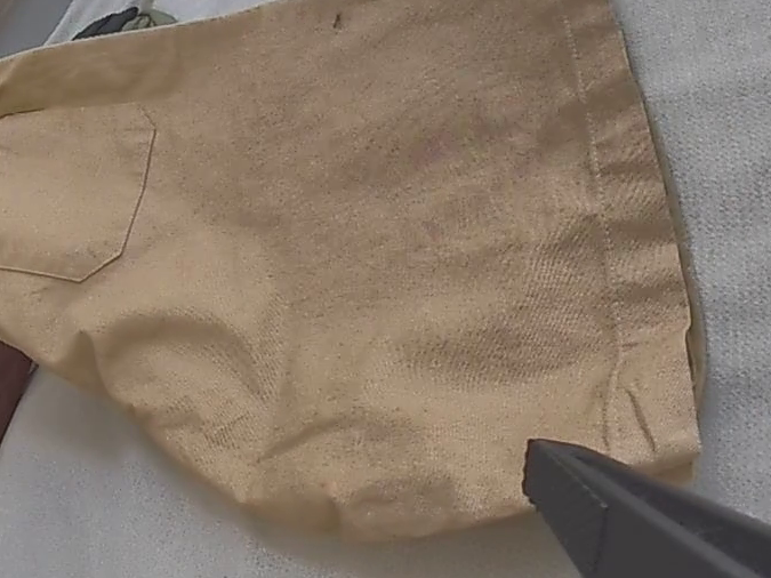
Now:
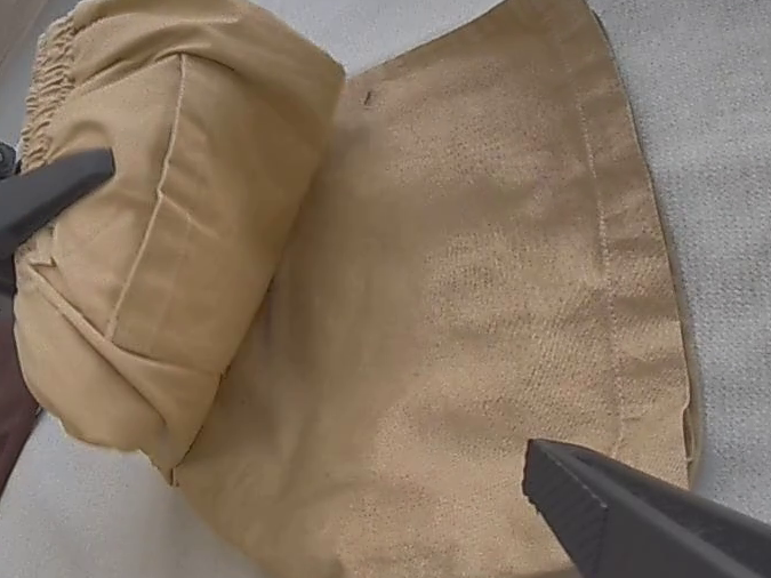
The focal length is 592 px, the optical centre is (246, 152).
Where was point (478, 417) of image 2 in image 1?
[469, 348]
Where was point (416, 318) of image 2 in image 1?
[405, 251]
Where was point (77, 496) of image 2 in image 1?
[69, 448]
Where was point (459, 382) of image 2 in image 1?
[451, 313]
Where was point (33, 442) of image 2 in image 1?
[27, 398]
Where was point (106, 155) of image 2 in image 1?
moved
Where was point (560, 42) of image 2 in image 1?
out of view
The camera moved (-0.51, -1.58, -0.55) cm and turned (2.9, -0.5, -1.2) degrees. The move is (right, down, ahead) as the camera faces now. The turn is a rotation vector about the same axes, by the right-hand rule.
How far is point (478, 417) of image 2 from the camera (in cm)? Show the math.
In image 1: (469, 348)
Lens distortion: too large to triangulate
Depth by eye ~ 19.3 cm
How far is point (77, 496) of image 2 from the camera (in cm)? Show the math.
In image 1: (69, 448)
Lens distortion: too large to triangulate
Depth by eye ~ 35.9 cm
